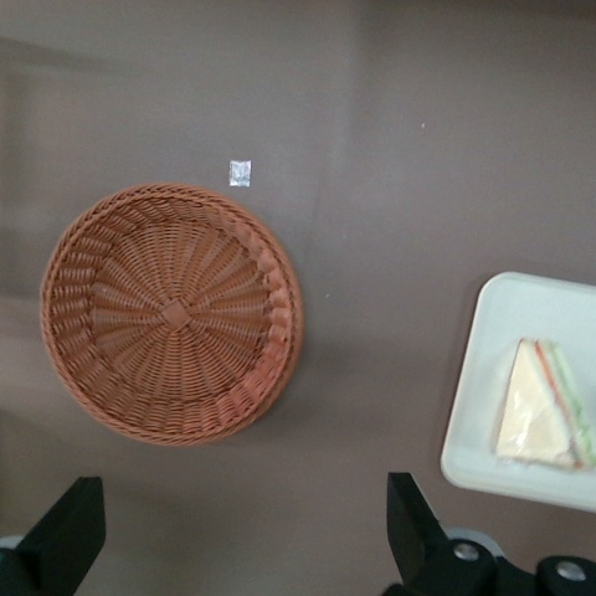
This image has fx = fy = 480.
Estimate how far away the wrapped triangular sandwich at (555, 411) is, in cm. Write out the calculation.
Real size ≈ 13.3 cm
Opposite edges: (546, 465), (564, 358)
Apparent size = √((564 - 546)² + (465 - 358)²) = 109 px
Depth = focal length × real size / apparent size = 480 × 13.3 / 109 = 58.6 cm
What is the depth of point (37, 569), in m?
0.109
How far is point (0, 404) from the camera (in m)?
0.616
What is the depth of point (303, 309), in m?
0.580
